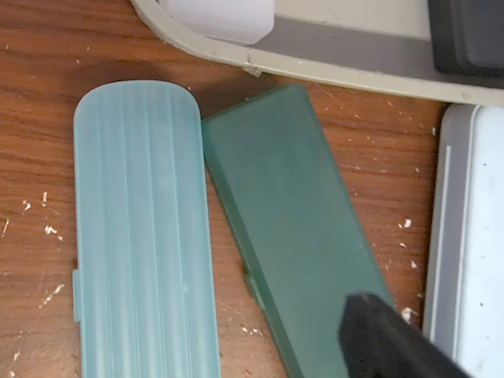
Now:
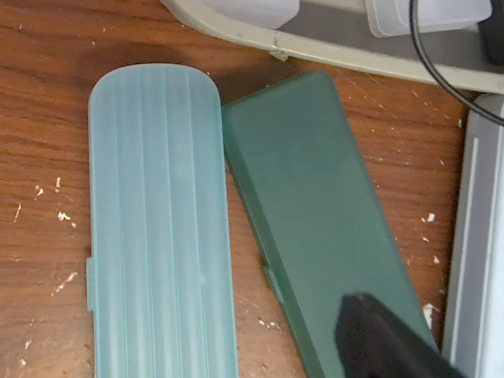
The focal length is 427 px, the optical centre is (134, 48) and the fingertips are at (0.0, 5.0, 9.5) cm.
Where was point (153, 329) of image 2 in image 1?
[138, 337]
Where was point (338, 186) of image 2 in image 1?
[316, 194]
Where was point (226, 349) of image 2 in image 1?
[208, 356]
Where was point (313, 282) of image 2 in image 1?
[293, 289]
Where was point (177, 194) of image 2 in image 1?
[160, 205]
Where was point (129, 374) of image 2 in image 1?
out of view
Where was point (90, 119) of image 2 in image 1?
[75, 135]
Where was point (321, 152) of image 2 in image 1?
[299, 162]
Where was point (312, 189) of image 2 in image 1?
[289, 199]
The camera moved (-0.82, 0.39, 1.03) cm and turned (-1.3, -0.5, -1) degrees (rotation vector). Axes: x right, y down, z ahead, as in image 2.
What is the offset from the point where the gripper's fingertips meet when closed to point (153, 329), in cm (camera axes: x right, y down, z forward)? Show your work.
Match in image 1: (138, 337)
Lens distortion: small
With the camera's turn undone = (138, 337) rotated by (1.3, 0.5, 1) degrees = (137, 323)
Disparity in x = 137 - 153 = -16 px
Pixels from centre = 137 - 134 = 3 px
Depth = (focal length * move right - pixels from centre * move ahead) / disparity = (427 * (-0.82) - 3 * 1.03) / (-16) = (-350.14 - 3.09) / (-16) = -353.23 / (-16) = 22.1 cm
Right of the camera ≈ 1.0 cm
Down from the camera ≈ 13.6 cm
From the fingertips = (right, down, depth) - fingertips = (1.0, 13.6, 22.1) - (0.0, 5.0, 9.5) = (1.0, 8.6, 12.6) cm
Between the fingers? no
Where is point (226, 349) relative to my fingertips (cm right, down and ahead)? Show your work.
Match in image 1: (208, 356)
Lens distortion: small, but non-square pixels can throw off triangulation
Estimated depth ≈ 22.8 cm
Right of the camera ≈ 4.9 cm
Down from the camera ≈ 15.0 cm
From the fingertips = (right, down, depth) - fingertips = (4.9, 15.0, 22.8) - (0.0, 5.0, 9.5) = (4.9, 10.0, 13.3) cm
Between the fingers? no
